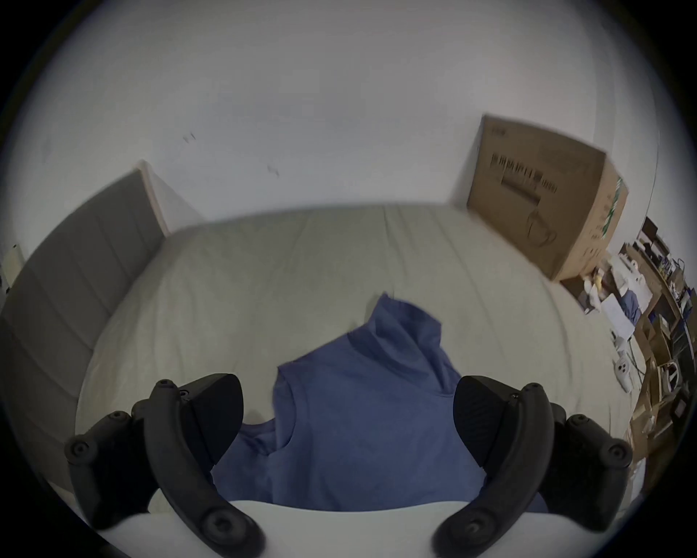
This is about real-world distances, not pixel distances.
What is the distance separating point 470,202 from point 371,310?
0.853m

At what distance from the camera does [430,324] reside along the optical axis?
0.354 m

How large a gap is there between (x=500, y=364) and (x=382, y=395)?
0.770 ft

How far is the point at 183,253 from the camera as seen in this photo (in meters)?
0.556

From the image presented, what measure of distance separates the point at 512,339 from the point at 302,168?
0.870 meters

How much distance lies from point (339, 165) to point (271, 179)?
0.922 ft

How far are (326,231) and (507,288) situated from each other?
21.68 inches

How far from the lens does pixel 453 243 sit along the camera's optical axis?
58.6cm

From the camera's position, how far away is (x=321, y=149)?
2.273 feet

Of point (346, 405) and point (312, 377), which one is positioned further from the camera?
point (312, 377)

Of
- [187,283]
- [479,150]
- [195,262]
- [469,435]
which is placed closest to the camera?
[469,435]

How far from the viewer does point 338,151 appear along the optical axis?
71.0cm

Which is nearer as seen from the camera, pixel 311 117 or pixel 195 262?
pixel 195 262

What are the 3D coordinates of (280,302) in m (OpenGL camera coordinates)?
(-0.142, -0.047, -0.411)

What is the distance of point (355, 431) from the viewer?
23.5cm

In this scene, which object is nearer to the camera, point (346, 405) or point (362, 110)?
point (346, 405)

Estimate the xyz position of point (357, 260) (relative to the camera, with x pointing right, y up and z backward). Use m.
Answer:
(0.020, 0.049, -0.514)

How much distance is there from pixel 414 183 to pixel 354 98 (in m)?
0.461

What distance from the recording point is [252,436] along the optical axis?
218 mm

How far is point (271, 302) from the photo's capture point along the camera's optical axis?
1.348 ft

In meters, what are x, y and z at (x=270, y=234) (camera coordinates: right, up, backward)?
(-0.249, 0.146, -0.615)

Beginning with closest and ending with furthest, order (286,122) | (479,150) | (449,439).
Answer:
(449,439), (286,122), (479,150)

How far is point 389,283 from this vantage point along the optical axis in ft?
1.494
